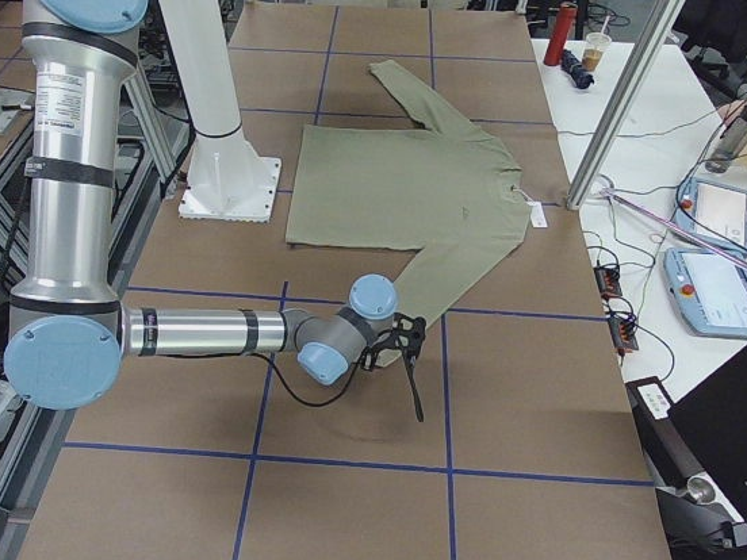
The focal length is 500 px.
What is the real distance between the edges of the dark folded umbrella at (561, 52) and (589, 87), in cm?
22.8
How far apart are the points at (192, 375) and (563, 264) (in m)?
0.979
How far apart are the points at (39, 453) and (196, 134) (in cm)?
137.7
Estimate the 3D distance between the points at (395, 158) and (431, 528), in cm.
109.3
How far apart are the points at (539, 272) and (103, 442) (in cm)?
111.0
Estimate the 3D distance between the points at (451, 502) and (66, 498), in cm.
75.0
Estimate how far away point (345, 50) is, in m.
1.957
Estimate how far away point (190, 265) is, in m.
1.314
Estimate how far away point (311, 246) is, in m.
1.352
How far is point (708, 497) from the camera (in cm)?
104.7
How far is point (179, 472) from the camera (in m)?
1.004
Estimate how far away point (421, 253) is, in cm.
132.4
